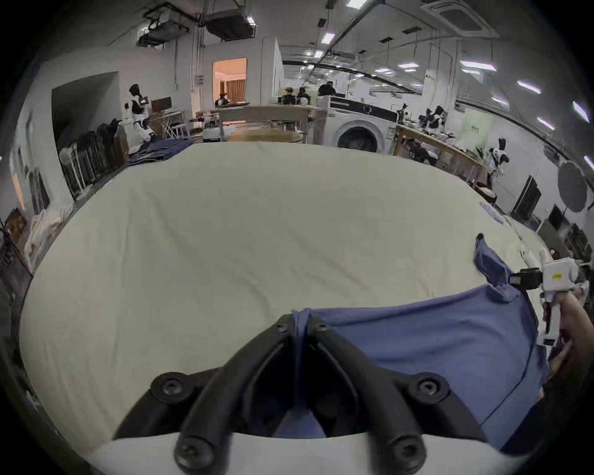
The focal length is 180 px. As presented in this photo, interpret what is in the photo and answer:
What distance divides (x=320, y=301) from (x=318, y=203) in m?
0.21

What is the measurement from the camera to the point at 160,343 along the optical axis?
0.13m

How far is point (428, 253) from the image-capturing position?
10.44 inches

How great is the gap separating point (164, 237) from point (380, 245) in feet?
1.18

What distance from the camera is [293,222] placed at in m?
0.29

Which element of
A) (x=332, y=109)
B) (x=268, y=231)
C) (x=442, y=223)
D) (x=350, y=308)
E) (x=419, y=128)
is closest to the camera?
(x=350, y=308)

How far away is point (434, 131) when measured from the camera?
8.953 ft

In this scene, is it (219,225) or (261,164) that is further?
(261,164)

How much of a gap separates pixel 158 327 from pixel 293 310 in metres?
0.16

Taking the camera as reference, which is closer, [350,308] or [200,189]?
[350,308]

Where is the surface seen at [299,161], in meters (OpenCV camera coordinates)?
(0.006, -0.249, 0.540)

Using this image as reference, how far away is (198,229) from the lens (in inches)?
10.26

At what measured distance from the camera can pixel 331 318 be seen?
140 mm

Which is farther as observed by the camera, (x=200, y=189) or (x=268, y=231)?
(x=200, y=189)

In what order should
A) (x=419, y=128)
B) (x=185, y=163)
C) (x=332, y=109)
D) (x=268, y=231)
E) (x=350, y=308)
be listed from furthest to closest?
(x=419, y=128) → (x=332, y=109) → (x=185, y=163) → (x=268, y=231) → (x=350, y=308)

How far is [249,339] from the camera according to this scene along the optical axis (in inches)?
5.99

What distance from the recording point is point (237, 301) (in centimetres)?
18.2

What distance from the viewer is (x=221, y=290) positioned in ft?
0.62

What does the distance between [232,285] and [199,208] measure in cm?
19.3

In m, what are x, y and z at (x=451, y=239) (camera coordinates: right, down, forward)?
(0.355, 0.003, 0.305)

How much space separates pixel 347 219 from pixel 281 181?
19.2 centimetres

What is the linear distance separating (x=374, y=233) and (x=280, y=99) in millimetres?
2628

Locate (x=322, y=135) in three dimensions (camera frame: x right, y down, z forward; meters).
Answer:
(0.195, -0.782, 1.188)
